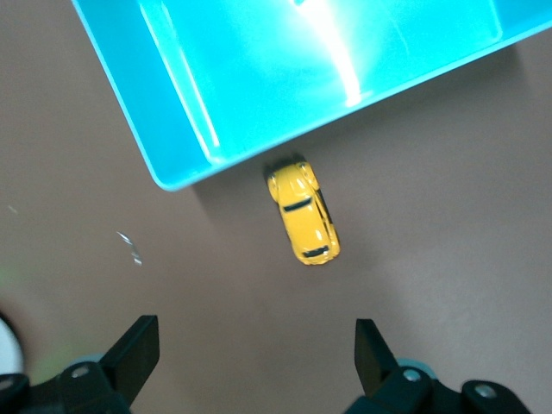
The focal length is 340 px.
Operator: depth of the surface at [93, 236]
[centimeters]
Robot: approximately 39.3cm
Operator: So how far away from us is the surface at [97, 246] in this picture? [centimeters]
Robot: approximately 39.4cm
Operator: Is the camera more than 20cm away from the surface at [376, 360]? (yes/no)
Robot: no
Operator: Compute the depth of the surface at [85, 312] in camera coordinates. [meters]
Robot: approximately 0.414m
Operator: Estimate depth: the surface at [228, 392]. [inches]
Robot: approximately 16.1in
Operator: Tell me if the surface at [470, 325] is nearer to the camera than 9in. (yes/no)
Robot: no
